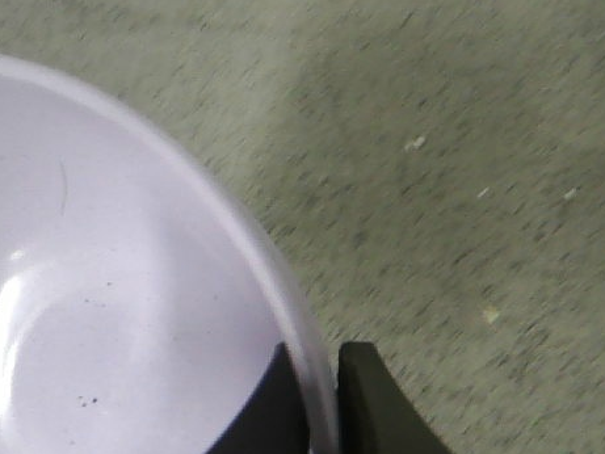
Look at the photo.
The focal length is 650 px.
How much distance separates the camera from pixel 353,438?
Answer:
9 centimeters.
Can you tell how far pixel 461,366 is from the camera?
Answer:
29 centimeters.
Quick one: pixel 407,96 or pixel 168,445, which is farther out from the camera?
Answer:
Pixel 407,96.
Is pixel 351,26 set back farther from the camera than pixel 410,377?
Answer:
Yes.
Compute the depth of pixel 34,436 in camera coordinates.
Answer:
16 centimeters.
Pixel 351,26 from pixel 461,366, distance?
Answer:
19 centimeters.
